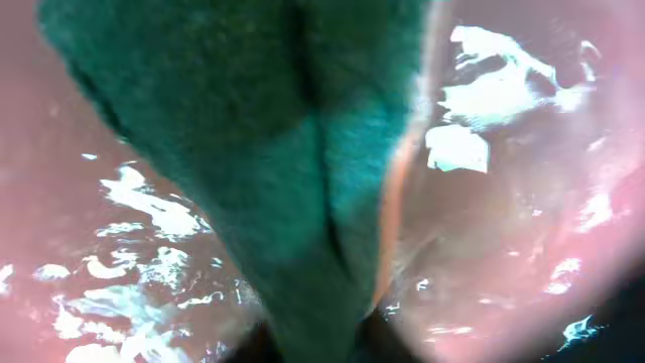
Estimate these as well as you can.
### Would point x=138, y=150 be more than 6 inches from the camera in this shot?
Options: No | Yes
No

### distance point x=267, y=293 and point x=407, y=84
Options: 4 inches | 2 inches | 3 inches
2 inches

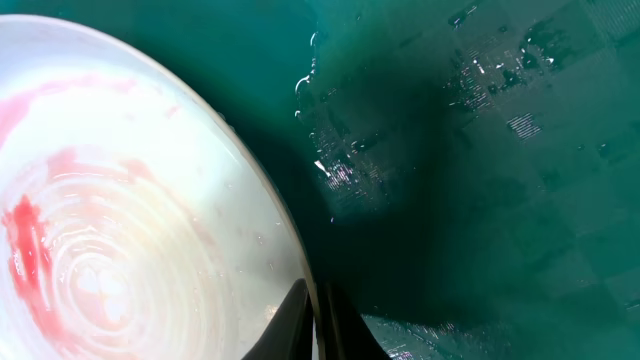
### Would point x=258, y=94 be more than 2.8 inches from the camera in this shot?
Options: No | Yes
Yes

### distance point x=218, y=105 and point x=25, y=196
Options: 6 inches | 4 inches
4 inches

